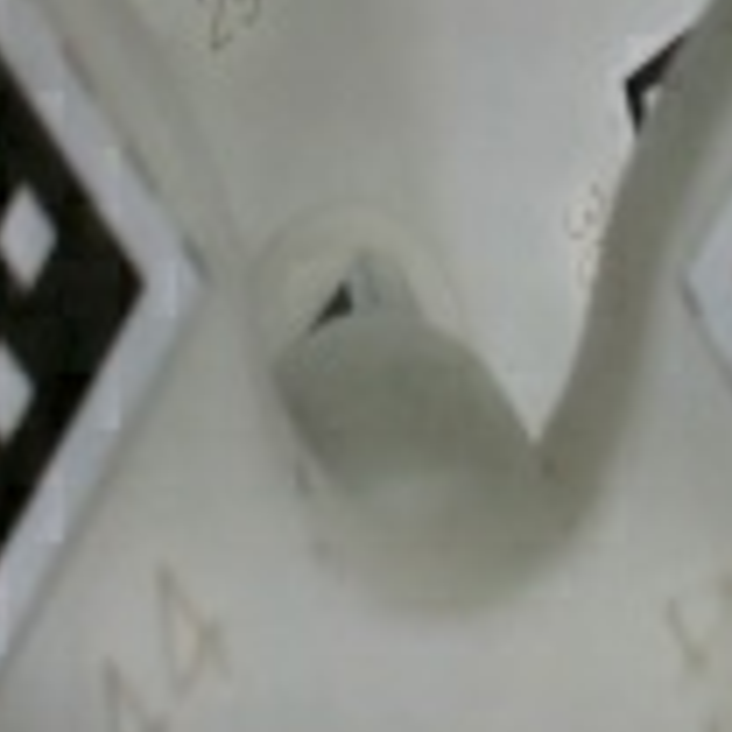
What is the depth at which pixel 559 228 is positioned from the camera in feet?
0.58

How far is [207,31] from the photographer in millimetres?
169

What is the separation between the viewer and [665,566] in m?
0.06

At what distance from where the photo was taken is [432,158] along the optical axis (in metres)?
0.17

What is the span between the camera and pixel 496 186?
0.577ft

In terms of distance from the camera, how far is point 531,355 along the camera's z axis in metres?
0.18

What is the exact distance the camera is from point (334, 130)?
0.17 metres

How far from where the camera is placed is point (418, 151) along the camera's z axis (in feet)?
0.57

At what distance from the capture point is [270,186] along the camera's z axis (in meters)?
0.17
